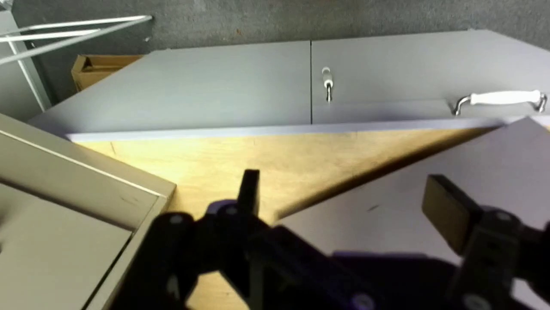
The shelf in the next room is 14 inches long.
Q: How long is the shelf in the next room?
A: 14 inches
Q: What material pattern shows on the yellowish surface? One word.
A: Woodgrain
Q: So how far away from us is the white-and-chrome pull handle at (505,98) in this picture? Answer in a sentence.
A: The camera is separated from the white-and-chrome pull handle at (505,98) by 528 millimetres.
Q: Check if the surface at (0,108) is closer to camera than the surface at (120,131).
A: No.
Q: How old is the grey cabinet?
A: I can't tell its age from a photo.
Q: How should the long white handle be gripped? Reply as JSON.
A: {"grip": "close the fingers around the middle of the bar", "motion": "pull slowly and steadily"}
